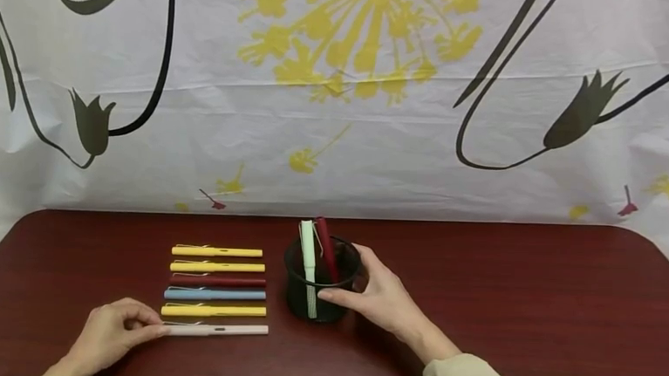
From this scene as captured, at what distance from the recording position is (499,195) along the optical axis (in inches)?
26.21

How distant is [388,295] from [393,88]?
0.261 metres

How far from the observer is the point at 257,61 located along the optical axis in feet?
1.544

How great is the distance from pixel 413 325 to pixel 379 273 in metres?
0.069

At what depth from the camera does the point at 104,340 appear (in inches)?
16.37

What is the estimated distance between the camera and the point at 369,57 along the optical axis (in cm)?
48.2

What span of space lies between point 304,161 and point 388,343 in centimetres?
27.4

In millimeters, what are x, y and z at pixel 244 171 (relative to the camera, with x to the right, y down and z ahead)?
(-127, -27, 584)

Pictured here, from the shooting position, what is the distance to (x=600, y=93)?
0.551m

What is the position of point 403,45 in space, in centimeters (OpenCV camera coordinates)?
(7.0, -17.0, 47.9)

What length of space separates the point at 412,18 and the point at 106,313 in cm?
49.2

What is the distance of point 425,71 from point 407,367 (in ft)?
1.222

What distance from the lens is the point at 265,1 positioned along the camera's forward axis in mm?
426

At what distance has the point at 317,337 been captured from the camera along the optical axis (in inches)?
20.51

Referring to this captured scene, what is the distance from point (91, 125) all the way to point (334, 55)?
0.319 metres

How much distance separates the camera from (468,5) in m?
0.457

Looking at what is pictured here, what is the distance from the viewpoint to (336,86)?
50.1 cm

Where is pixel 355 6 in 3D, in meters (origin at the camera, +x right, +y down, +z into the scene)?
(0.019, -0.204, 0.443)
